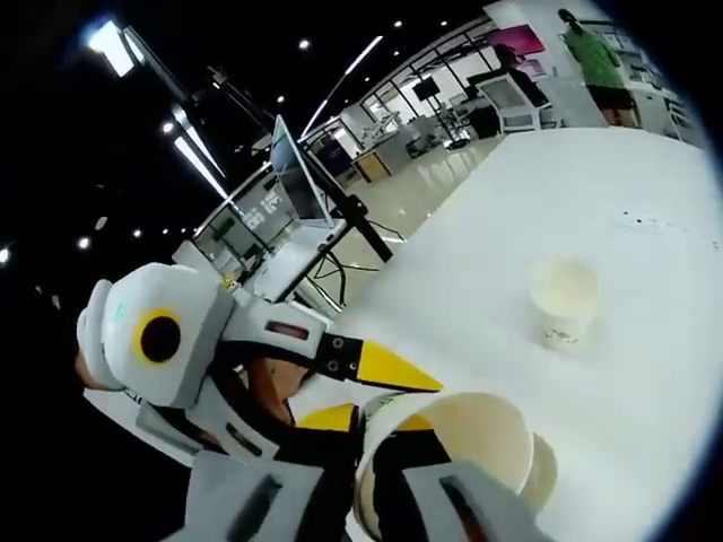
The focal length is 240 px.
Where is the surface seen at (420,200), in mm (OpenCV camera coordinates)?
(683, -1049, 2632)

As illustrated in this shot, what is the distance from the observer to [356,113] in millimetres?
4813

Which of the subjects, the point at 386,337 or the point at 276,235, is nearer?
the point at 386,337

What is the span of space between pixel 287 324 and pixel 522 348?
0.254 metres

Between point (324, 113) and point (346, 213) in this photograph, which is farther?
point (324, 113)

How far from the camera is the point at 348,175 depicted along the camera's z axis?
209.48 inches

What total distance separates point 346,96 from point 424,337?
6.329 metres

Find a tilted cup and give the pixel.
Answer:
(475, 446)

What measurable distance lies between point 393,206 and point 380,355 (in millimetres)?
3147

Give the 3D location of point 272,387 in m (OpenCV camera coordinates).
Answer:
(-0.066, 0.072, 0.153)

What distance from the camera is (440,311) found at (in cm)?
35.5

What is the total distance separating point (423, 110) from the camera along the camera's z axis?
13.291ft

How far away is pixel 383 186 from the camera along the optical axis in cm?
408.9

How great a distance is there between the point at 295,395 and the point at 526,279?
45.0 cm

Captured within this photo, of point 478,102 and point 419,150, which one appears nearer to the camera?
point 478,102

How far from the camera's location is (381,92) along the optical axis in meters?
4.228

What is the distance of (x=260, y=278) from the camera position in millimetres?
645

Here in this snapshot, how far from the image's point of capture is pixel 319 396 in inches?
14.90
